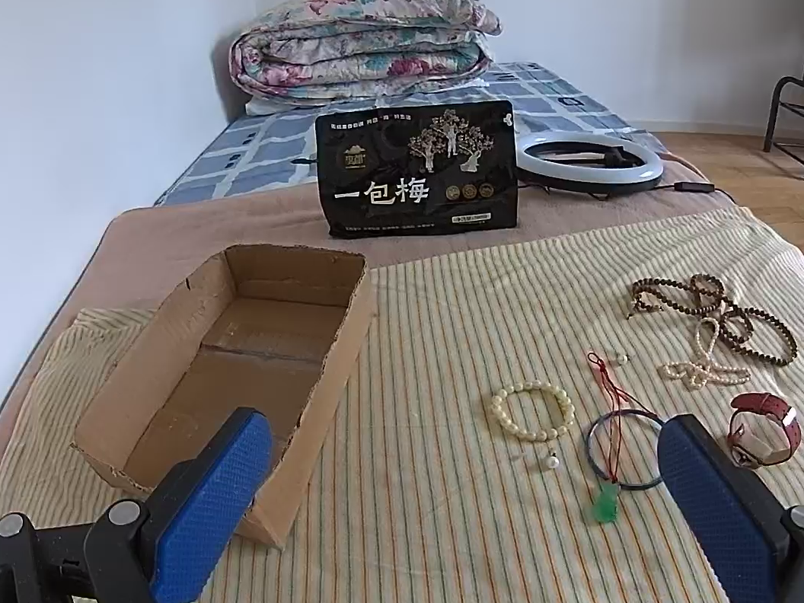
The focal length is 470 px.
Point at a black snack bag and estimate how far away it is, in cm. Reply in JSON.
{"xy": [397, 170], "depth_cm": 54.0}
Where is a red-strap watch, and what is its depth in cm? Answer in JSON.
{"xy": [752, 452], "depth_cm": 28.8}
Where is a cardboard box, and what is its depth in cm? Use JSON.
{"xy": [266, 328], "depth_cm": 41.7}
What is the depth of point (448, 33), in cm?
113.9
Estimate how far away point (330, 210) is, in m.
0.55
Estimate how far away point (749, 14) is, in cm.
158.4
